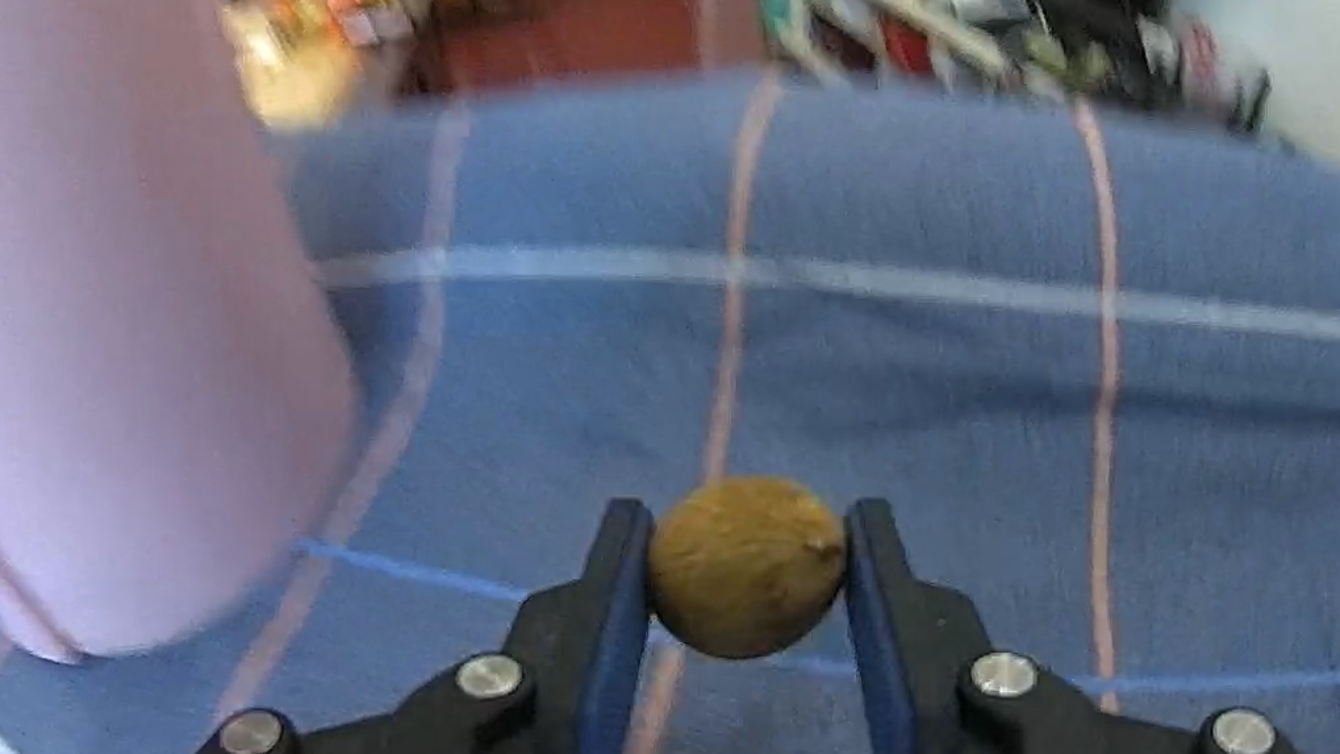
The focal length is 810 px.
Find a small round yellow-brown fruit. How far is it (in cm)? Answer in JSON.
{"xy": [747, 567], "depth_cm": 10.3}
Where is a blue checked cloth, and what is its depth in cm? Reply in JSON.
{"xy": [1034, 370], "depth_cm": 18.2}
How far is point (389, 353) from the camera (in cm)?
22.2
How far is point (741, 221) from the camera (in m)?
0.20
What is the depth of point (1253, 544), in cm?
16.2
